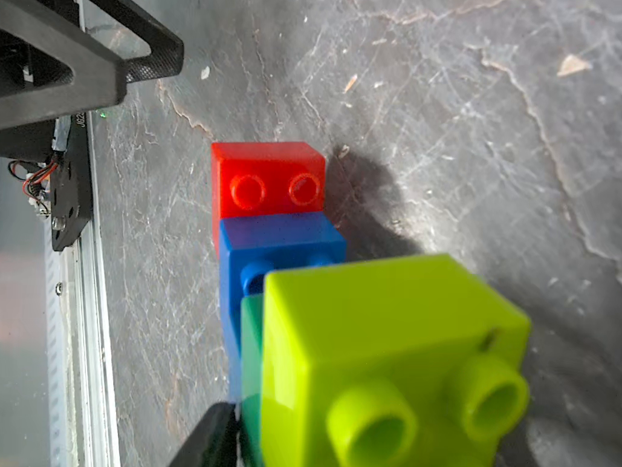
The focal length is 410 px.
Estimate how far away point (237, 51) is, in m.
0.19
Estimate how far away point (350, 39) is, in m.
0.14
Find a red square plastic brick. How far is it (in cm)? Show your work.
Position in the image: (265, 176)
Endpoints: (213, 197), (324, 195)
Apparent size = √((324 − 213)² + (197 − 195)²) = 111 px
Real size ≈ 3.2 cm
Depth = focal length × real size / apparent size = 410 × 3.2 / 111 = 11.8 cm
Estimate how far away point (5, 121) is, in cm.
13.8
